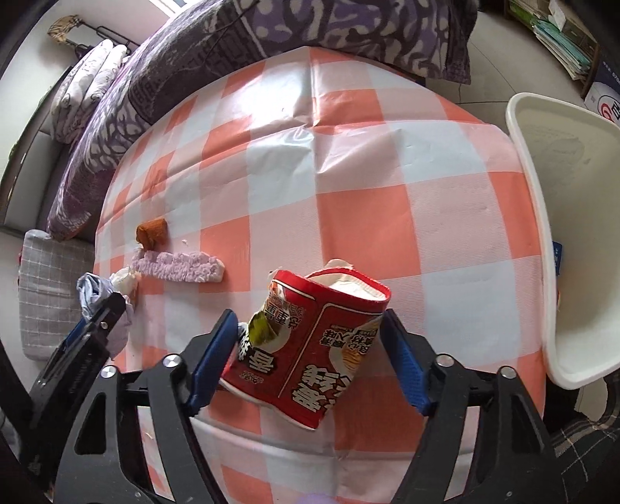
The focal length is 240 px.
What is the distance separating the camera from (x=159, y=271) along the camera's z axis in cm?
19.6

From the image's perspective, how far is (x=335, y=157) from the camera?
0.150 metres

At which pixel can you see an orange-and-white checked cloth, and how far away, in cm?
[348,154], 14.8 cm

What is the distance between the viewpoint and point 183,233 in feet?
0.663

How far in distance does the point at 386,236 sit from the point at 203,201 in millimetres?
156

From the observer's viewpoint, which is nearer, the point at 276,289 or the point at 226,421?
the point at 276,289

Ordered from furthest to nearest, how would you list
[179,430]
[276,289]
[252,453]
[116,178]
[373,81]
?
[116,178]
[373,81]
[252,453]
[276,289]
[179,430]

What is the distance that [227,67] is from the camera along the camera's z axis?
0.257 metres

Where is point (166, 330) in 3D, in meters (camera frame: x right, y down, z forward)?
(-0.142, 0.076, 0.196)

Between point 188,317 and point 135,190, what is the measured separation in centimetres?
20.8

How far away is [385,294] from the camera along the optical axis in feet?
0.318

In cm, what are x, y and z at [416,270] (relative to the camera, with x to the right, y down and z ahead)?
(5.8, 0.9, 12.2)

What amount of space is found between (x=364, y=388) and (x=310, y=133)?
0.577ft

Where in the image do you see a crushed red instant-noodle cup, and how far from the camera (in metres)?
(310,349), 0.093 metres

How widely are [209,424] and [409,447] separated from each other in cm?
16.5

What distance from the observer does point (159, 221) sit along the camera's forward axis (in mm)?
208

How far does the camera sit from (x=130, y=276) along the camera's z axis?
0.701 feet

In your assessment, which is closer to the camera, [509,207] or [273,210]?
[509,207]

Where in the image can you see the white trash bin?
(570,240)

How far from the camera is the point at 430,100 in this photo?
0.156 m
